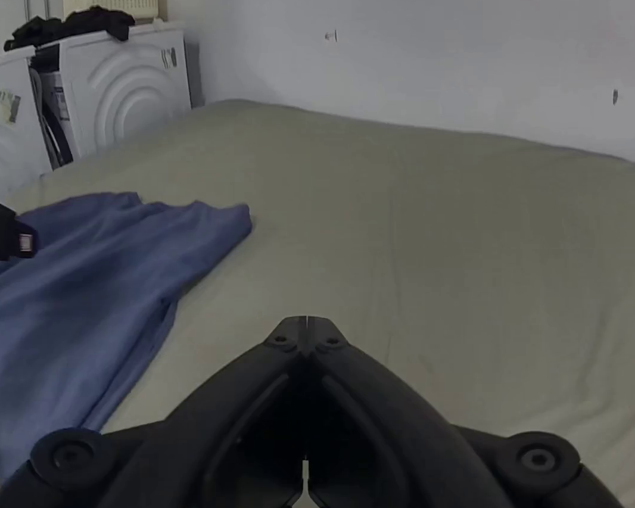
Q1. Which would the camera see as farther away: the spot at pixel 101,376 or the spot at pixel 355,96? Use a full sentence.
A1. Between the spot at pixel 101,376 and the spot at pixel 355,96, the greater distance from the camera belongs to the spot at pixel 355,96.

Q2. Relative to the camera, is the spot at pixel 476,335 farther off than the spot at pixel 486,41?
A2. nope

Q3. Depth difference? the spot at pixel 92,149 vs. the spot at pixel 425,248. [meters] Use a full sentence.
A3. With the spot at pixel 425,248 set to zero depth, the spot at pixel 92,149 sits at 0.420 m.

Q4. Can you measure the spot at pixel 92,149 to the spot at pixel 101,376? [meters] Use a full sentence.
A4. The segment joining the spot at pixel 92,149 and the spot at pixel 101,376 has a length of 0.892 m.

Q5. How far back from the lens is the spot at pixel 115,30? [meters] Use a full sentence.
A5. Along the camera's viewing axis, the spot at pixel 115,30 is 0.781 m out.

